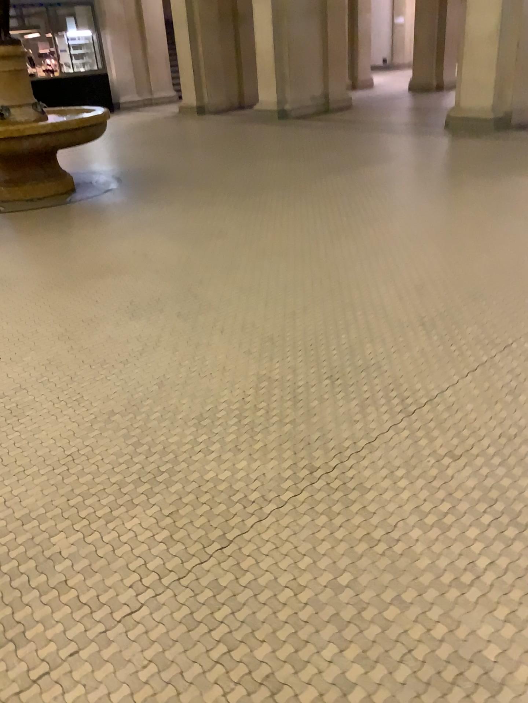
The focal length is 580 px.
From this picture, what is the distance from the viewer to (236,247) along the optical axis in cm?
434

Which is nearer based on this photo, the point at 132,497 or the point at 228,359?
the point at 132,497

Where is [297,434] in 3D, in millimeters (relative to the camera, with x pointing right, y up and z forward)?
(131, -345, 2236)

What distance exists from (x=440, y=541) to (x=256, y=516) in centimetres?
56

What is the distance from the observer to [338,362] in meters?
2.69

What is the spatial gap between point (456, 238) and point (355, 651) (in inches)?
131

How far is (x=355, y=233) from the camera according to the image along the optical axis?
4430mm

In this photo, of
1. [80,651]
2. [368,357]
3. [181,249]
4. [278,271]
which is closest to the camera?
[80,651]

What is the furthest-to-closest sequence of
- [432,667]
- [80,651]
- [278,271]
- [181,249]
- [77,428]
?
1. [181,249]
2. [278,271]
3. [77,428]
4. [80,651]
5. [432,667]

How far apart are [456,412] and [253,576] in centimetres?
108

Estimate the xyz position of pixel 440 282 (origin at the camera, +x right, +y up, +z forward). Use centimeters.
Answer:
(106, 36, 348)

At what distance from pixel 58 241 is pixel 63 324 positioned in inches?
68.9

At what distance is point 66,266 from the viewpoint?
4.26m

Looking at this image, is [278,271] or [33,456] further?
[278,271]

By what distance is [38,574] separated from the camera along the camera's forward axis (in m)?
1.72

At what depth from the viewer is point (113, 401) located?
255cm

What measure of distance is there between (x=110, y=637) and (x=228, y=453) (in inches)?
31.1

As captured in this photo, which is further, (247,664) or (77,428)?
(77,428)

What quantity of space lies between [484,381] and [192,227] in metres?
3.04

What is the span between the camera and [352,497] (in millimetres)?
1914

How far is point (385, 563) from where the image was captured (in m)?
1.67

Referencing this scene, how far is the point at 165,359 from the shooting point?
285 centimetres

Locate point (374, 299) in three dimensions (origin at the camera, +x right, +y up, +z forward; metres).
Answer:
(0.63, 0.25, 3.32)
